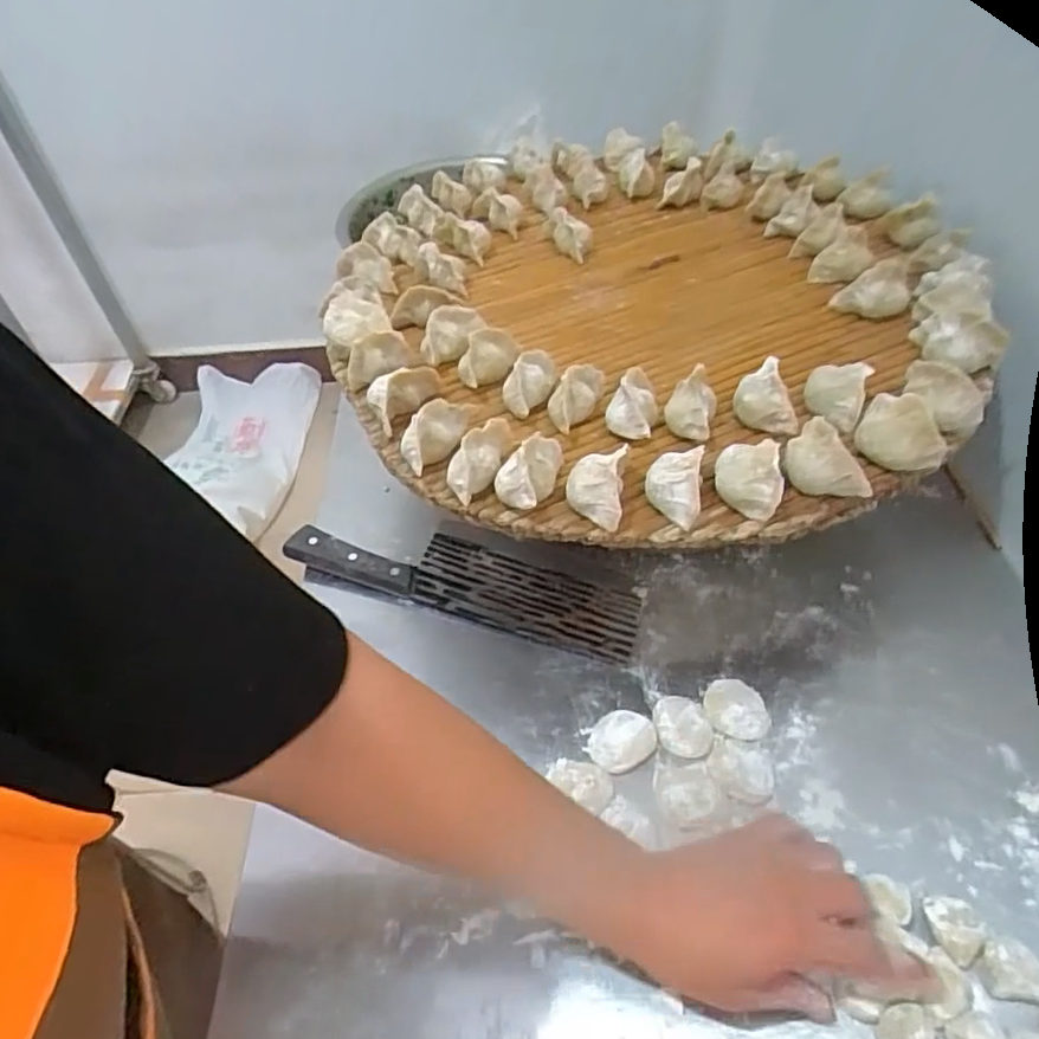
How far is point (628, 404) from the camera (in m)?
0.457
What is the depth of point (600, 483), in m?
0.416
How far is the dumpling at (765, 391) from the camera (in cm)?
47.1
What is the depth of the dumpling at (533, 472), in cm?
44.1
